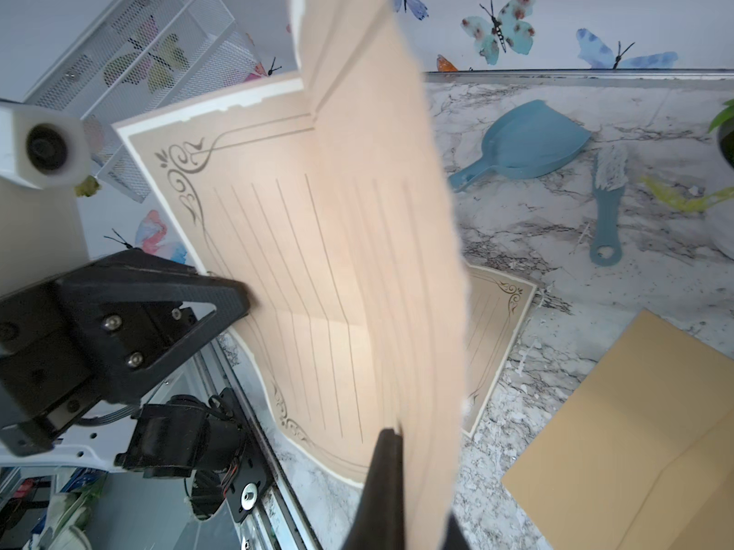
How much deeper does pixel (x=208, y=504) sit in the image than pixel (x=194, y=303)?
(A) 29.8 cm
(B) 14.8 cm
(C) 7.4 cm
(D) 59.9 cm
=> (A)
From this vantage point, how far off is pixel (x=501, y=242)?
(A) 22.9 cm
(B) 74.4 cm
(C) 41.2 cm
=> (C)
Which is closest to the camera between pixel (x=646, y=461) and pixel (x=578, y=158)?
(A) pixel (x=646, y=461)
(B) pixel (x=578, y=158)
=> (A)
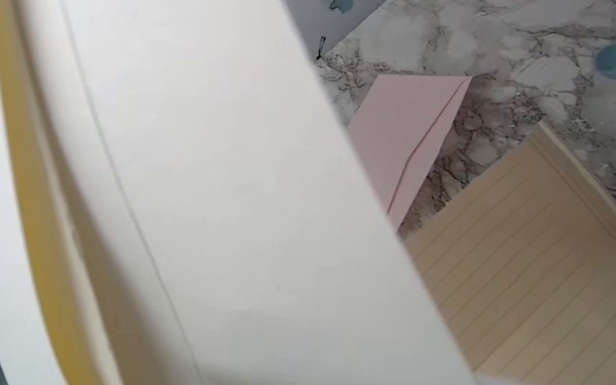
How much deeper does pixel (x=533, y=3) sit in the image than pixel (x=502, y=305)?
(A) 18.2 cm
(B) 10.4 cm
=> (A)
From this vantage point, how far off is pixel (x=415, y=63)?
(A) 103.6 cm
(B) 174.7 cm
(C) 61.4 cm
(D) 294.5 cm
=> (C)
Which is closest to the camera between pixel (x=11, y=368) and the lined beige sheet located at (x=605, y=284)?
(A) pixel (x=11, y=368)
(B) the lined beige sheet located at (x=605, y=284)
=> (A)
